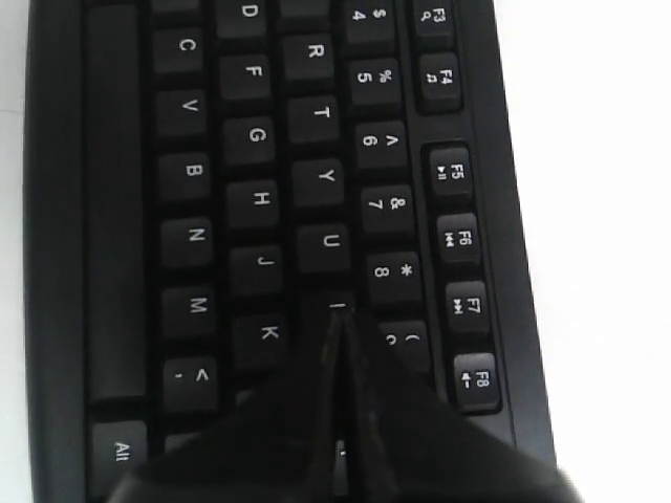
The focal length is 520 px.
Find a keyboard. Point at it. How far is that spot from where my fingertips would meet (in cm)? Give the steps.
Where the fingertips would meet: at (341, 376), depth ≈ 12.0 cm
Keyboard: at (250, 168), depth ≈ 14.5 cm
Ahead = object depth - fingertip depth = 14.5 - 12.0 = 2.5 cm
Right of the fingertips ≈ -2.5 cm
Down from the fingertips ≈ -5.1 cm
Total distance = √(ahead² + right² + down²) = √(2.5² + (-2.5)² + (-5.1)²) = 6.2 cm
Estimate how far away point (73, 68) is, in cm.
15.2
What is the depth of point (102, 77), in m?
0.150
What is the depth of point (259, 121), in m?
0.146
